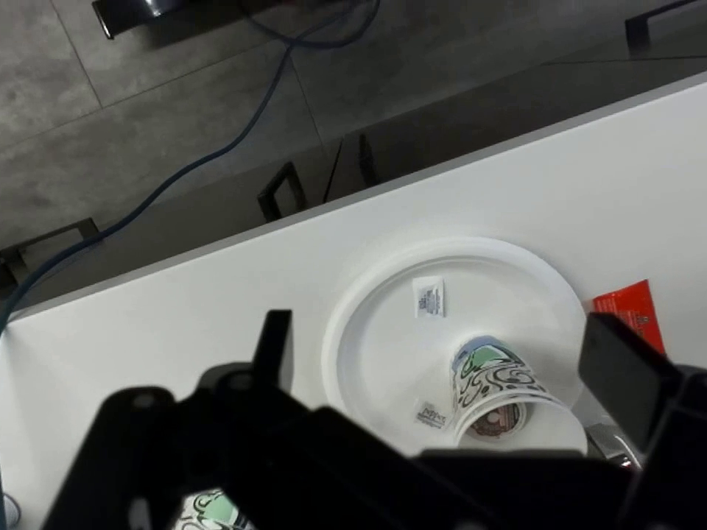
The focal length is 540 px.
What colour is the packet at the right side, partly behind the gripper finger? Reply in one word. Red
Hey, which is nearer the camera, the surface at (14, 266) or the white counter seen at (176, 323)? The white counter seen at (176, 323) is closer.
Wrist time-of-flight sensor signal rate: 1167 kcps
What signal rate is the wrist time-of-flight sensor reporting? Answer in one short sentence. The sensor is reporting a signal rate of 1167 kcps.
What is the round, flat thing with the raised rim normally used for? It is normally used for serving or holding food.
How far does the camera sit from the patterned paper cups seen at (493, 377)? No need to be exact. The depth is 398 mm.
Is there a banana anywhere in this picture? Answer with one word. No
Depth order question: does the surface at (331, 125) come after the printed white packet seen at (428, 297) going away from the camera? yes
